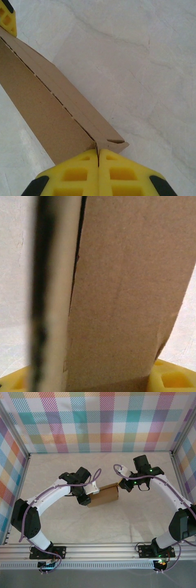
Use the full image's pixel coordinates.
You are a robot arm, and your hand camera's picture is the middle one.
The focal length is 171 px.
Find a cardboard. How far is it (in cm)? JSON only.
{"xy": [137, 282], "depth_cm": 5.8}
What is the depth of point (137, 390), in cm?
6.9
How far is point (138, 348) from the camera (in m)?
0.064
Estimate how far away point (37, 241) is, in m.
0.190
